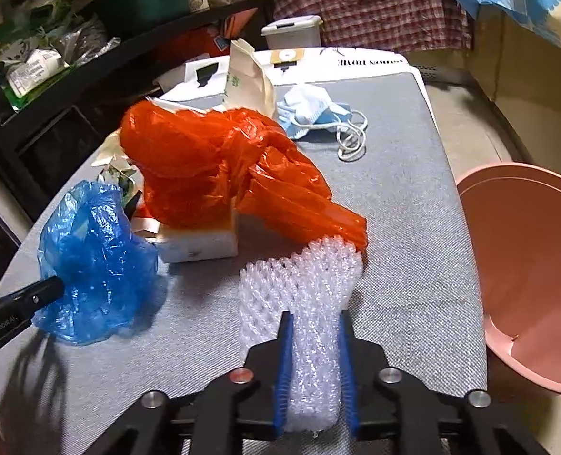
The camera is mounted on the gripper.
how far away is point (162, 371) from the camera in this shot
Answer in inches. Approximately 5.5 in.
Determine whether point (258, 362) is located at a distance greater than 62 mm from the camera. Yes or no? yes
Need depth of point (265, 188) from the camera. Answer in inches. Roughly 5.7 in from the viewpoint.
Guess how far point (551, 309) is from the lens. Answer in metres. Estimated at 0.258 m.
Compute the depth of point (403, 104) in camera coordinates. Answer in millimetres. That's 274 mm.
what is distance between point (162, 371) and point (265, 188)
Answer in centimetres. Around 11.5 cm.
